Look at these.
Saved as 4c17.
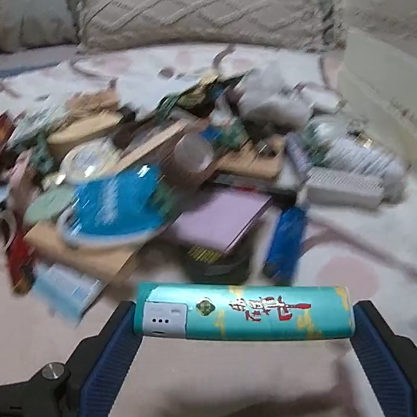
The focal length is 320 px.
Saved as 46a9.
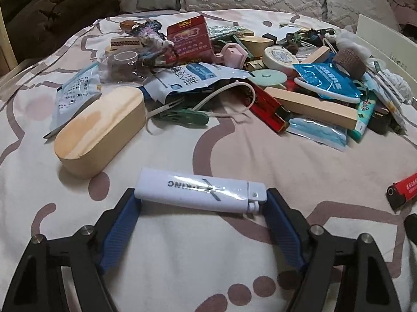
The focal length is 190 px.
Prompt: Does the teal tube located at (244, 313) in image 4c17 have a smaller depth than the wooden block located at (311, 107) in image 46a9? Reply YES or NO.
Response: YES

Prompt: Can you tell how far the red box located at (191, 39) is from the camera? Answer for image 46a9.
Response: approx. 20.4 cm

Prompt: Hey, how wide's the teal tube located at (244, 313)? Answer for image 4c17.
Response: approx. 1.9 cm

